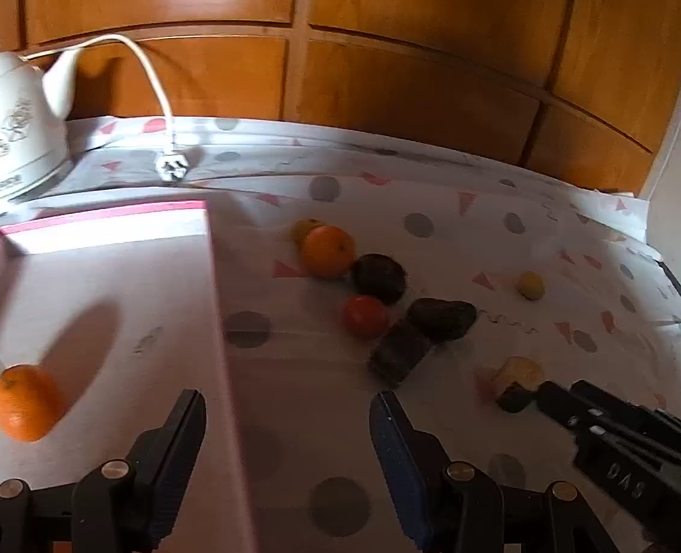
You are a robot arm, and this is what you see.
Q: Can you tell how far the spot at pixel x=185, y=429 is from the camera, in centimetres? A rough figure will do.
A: 9
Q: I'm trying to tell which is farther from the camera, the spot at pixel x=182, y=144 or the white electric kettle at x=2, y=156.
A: spot at pixel x=182, y=144
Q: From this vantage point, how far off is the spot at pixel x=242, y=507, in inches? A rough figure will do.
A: 5
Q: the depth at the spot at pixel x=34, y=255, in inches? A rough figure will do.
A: 9
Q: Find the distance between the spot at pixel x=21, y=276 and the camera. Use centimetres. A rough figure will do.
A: 21
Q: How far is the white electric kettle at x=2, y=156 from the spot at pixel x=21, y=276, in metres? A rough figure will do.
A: 0.16
